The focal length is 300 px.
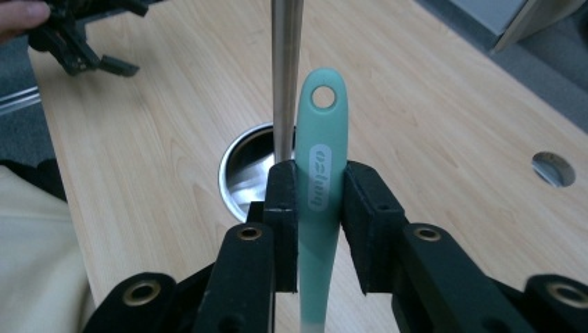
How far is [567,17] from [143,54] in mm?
2008

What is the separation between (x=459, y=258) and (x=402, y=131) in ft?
1.15

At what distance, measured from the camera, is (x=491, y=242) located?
31.9 centimetres

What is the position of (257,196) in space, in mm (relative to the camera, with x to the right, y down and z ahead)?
(-40, 34, 338)

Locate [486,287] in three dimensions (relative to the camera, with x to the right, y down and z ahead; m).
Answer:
(0.035, 0.022, 0.054)

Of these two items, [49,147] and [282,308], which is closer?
[282,308]

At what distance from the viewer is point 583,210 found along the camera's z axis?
0.34 m

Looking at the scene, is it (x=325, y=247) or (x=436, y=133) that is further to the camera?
(x=436, y=133)

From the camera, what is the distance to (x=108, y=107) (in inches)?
15.54

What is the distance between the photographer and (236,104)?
403 mm

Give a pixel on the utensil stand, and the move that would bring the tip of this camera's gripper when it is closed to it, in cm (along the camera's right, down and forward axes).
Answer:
[287, 77], offset (-1.3, -6.9, 9.9)

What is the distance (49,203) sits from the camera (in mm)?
345

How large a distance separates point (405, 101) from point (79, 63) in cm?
40.1

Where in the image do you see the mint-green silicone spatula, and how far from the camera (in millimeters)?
(319, 167), 97 millimeters

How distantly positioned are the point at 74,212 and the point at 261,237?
1.121ft

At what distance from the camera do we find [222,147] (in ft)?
1.21

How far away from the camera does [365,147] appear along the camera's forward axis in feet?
1.23

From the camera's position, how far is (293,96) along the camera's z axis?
0.23 meters
